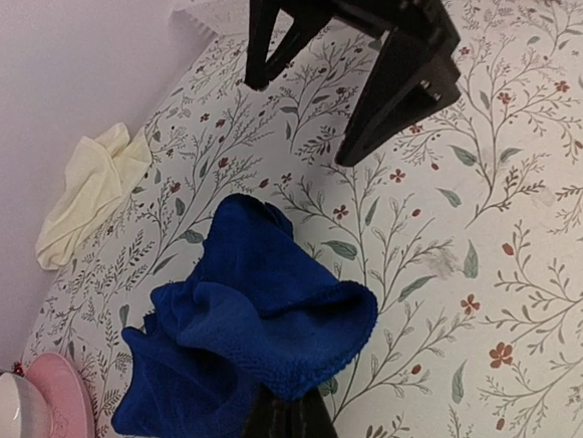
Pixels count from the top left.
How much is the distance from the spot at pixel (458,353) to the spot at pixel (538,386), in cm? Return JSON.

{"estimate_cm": 6.9}

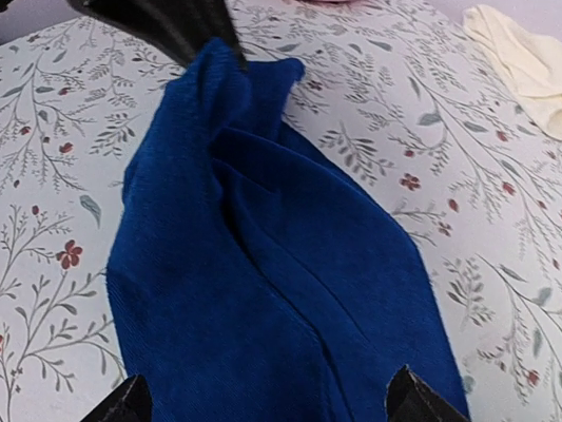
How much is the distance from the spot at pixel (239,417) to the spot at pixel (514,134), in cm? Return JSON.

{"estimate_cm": 36.9}

